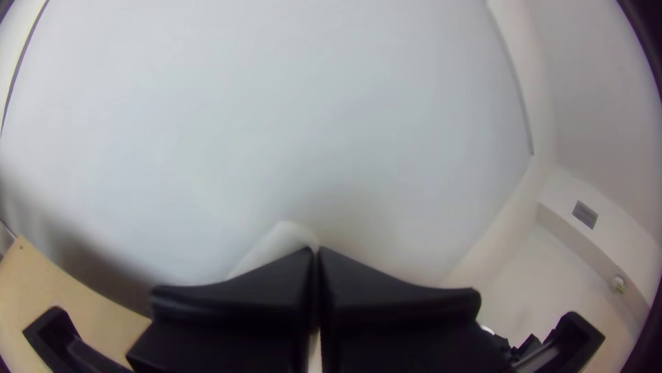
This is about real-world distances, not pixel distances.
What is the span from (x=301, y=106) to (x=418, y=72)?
0.301m

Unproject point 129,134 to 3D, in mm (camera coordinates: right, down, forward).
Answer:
(-372, -115, 362)

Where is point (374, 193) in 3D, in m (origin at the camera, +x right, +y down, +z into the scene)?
(0.148, 0.004, 0.575)

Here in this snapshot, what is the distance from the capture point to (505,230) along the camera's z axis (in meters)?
1.011

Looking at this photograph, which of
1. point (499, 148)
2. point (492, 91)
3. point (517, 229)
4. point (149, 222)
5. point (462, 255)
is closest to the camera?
point (149, 222)

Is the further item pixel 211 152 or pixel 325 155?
pixel 325 155

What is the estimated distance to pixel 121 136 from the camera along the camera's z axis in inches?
14.05

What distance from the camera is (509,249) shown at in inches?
46.97

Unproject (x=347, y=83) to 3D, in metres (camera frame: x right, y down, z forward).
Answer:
(0.068, -0.219, 0.445)

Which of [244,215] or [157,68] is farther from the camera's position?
[244,215]

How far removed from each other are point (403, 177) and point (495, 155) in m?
0.479

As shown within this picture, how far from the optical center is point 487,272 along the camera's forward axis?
46.53 inches

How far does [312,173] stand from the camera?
0.505 meters

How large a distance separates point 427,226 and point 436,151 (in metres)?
0.257

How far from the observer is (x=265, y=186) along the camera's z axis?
1.595ft

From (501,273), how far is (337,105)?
6.342ft

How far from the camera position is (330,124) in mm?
472

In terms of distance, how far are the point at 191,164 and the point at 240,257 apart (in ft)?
0.821

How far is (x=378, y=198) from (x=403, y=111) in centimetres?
22.4

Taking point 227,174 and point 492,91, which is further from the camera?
point 492,91

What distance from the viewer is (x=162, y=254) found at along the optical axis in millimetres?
483

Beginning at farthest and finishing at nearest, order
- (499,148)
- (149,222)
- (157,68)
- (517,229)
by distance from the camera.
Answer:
(517,229) → (499,148) → (149,222) → (157,68)

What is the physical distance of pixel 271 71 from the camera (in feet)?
1.310
